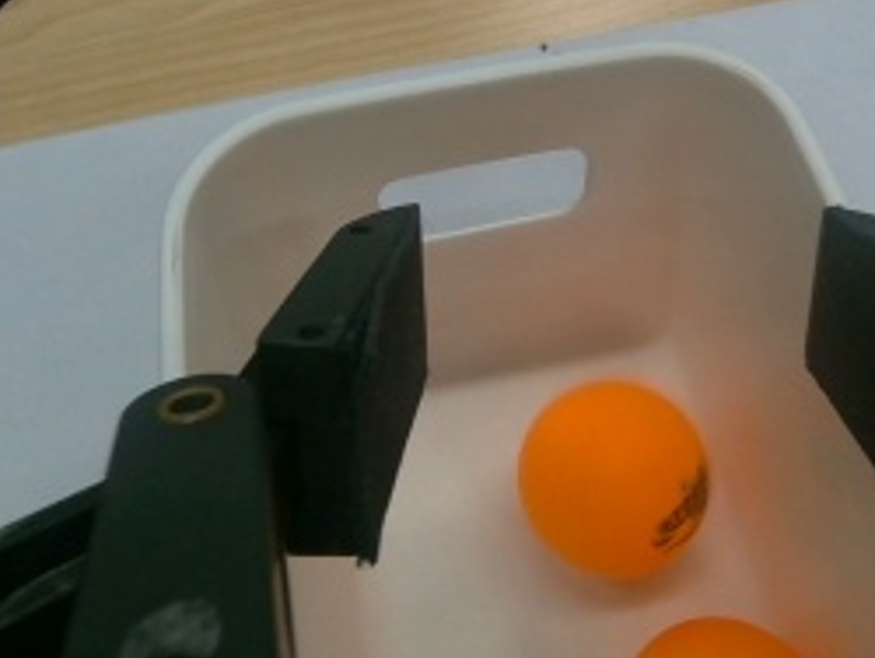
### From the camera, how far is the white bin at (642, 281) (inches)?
Around 7.1 in

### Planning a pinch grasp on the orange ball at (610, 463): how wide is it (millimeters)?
Around 39 mm

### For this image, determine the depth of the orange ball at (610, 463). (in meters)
Around 0.155 m

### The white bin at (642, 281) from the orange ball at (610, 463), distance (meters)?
Around 0.045 m

